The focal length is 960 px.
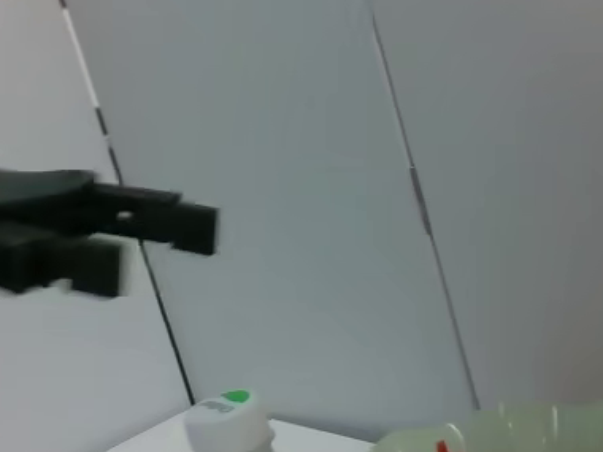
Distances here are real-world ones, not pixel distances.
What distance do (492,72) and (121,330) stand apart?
1.741ft

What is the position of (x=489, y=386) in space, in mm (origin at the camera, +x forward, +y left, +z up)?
(645, -127, -108)

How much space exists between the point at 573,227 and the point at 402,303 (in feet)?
0.579

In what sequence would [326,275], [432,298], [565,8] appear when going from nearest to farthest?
[565,8] < [432,298] < [326,275]

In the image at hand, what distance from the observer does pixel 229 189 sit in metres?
0.822

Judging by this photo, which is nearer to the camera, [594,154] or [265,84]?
[594,154]

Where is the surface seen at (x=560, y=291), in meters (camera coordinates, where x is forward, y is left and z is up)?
(0.568, -0.154, -0.039)

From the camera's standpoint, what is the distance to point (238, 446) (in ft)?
1.201

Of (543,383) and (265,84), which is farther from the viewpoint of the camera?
(265,84)

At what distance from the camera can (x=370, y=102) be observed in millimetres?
650

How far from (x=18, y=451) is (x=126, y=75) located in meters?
0.359

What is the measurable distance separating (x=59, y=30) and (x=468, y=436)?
572 millimetres

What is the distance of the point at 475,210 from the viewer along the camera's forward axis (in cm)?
60.4

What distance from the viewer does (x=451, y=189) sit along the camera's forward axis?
24.24 inches

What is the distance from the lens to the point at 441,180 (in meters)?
0.619

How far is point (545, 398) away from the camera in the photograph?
0.608 metres

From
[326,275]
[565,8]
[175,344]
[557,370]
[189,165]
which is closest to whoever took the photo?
[565,8]

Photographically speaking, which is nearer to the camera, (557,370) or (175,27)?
(557,370)

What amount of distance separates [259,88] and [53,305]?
0.324 metres

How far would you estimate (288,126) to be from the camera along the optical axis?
730mm

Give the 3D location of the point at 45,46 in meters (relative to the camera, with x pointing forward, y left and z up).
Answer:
(0.926, 0.243, 0.171)

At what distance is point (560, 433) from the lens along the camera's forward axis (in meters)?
0.578

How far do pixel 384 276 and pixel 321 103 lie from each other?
134mm
